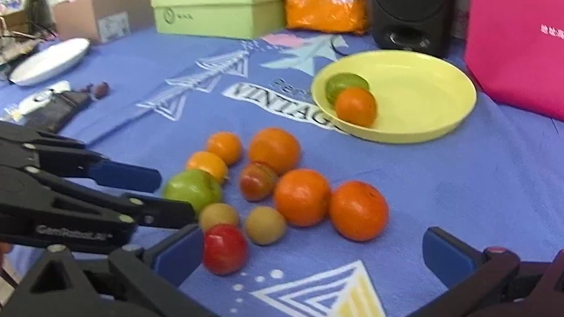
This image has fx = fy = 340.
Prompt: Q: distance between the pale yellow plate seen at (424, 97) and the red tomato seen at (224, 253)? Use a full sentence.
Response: The actual distance between the pale yellow plate seen at (424, 97) and the red tomato seen at (224, 253) is close to 29.0cm.

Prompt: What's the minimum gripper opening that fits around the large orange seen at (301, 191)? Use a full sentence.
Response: To fit around the large orange seen at (301, 191), the fingers should spread 3.8cm.

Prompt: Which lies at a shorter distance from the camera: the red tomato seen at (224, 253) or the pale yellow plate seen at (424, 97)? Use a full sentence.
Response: Of the red tomato seen at (224, 253) and the pale yellow plate seen at (424, 97), the shallower in depth is the red tomato.

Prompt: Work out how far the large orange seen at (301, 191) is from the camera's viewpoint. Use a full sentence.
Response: The distance between the lens and the large orange seen at (301, 191) is 22.7cm.

